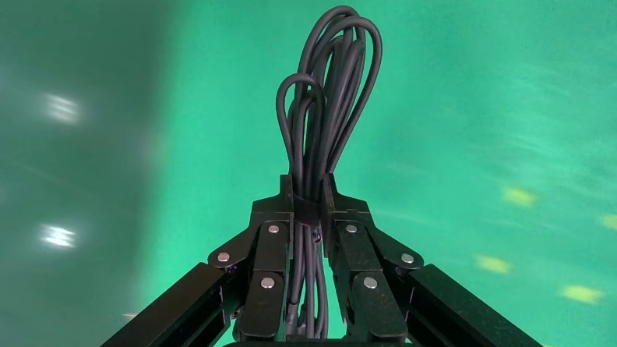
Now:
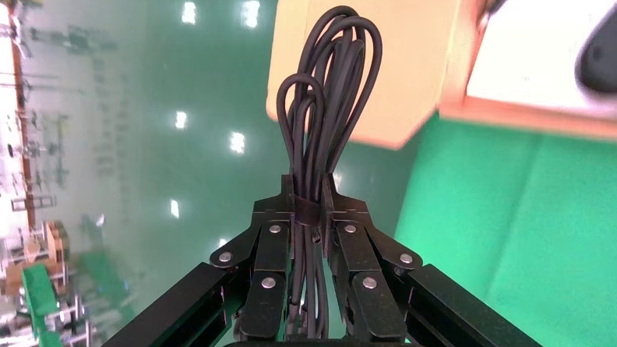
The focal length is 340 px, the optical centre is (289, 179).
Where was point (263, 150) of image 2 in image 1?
[6, 21]
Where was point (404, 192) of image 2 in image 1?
[168, 34]
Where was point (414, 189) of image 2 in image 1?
[178, 28]
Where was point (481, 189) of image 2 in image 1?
[240, 11]
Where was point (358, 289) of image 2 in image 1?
on the gripper
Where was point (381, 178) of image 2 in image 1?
[143, 24]
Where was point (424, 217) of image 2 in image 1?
[191, 60]
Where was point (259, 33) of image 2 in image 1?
out of view
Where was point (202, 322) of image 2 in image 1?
on the gripper
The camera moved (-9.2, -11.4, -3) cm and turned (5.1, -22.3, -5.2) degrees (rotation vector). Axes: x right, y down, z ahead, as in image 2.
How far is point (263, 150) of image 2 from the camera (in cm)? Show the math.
Match in image 1: (6, 21)
Lens distortion: small
Corrected for the turn = (6, 21) rotated by (-5.1, 22.3, 5.2) degrees = (197, 68)
Parallax in y = 68 − 150 = -82 px
Pixels from centre = 68 − 179 = -111 px
Depth = (focal length × move down − pixels from centre × move ahead) ÷ parallax = (340 × (-11.4) − (-111) × (-3)) ÷ (-82) = (-3876 − 333) ÷ (-82) = -4209 ÷ (-82) = 51.3 cm
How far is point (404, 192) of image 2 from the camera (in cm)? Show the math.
Match in image 1: (168, 34)
Lens distortion: small
Corrected for the turn = (168, 34) rotated by (-5.1, 22.3, 5.2) degrees = (318, 71)
Parallax in y = 71 − 192 = -121 px
Pixels from centre = 71 − 179 = -108 px
Depth = (focal length × move down − pixels from centre × move ahead) ÷ parallax = (340 × (-11.4) − (-108) × (-3)) ÷ (-121) = (-3876 − 324) ÷ (-121) = -4200 ÷ (-121) = 34.7 cm
